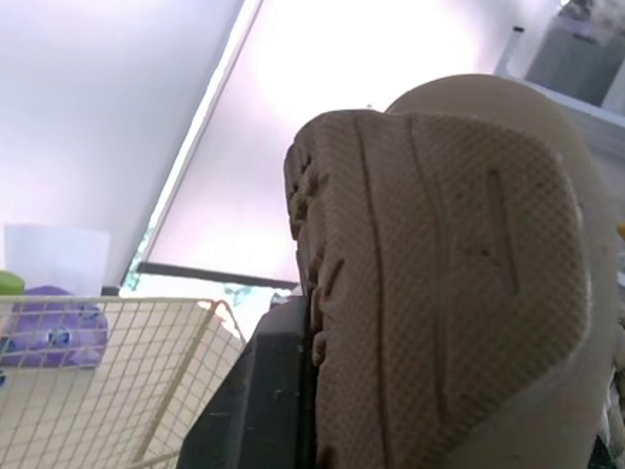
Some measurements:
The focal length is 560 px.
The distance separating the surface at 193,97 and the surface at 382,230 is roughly 41 inches.
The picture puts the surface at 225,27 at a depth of 40 inches.
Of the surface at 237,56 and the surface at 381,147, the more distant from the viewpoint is the surface at 237,56.
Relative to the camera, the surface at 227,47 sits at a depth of 41 inches.
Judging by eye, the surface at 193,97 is 41 inches from the camera.
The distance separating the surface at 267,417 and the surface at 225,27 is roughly 41 inches.
